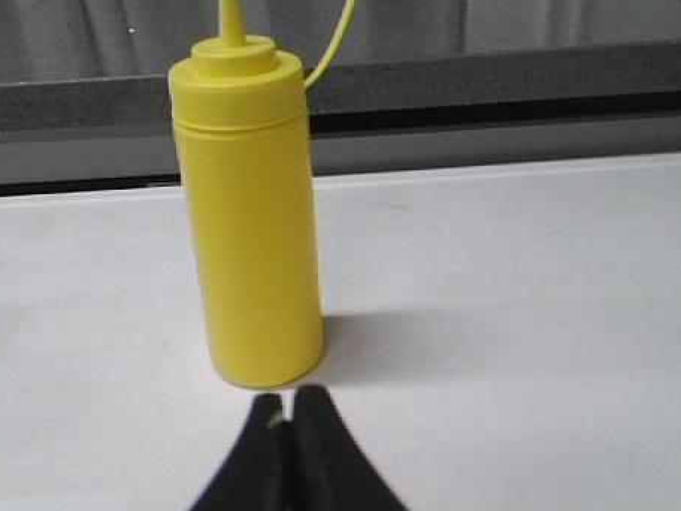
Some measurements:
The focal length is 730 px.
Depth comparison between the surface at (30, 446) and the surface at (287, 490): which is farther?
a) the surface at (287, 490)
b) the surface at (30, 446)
b
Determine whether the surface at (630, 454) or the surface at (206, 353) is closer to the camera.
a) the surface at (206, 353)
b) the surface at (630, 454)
b
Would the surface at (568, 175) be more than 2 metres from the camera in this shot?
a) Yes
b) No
b
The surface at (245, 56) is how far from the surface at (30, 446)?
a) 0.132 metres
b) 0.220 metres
b
